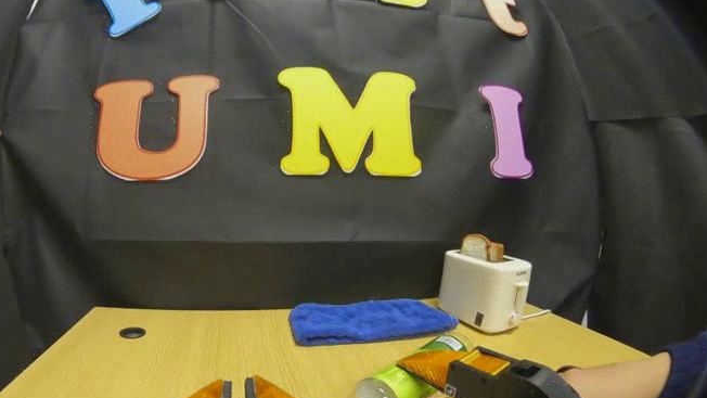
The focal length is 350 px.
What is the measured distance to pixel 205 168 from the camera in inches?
27.88

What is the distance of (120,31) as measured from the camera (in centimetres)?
68.7

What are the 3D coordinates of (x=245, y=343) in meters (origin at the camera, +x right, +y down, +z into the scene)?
(-0.179, 0.292, 0.545)

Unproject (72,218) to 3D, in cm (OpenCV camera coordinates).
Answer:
(-61.8, 3.4, 58.4)

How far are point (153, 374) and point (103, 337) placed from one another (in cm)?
17.9

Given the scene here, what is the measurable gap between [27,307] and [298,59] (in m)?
0.986

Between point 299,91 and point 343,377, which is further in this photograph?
point 299,91

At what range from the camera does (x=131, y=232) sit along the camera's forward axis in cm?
63.8

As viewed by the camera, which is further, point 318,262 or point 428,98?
point 428,98

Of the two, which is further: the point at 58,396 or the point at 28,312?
the point at 28,312

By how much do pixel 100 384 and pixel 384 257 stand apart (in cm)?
65.2

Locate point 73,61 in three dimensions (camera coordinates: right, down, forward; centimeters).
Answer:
(-67.2, -45.5, 62.1)

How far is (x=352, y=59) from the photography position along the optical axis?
0.833 metres

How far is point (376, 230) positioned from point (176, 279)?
0.474 meters

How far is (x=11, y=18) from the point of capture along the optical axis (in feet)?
1.598

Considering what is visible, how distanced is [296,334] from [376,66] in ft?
2.416

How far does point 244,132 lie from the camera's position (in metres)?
0.745

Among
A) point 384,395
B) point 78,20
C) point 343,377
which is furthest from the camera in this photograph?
point 78,20

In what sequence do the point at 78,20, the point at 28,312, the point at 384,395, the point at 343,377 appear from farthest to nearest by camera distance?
the point at 78,20 → the point at 28,312 → the point at 343,377 → the point at 384,395

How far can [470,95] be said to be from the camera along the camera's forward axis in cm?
90.7

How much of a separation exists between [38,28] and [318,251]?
3.495 ft

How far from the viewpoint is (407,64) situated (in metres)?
0.874

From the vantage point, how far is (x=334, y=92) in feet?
2.653
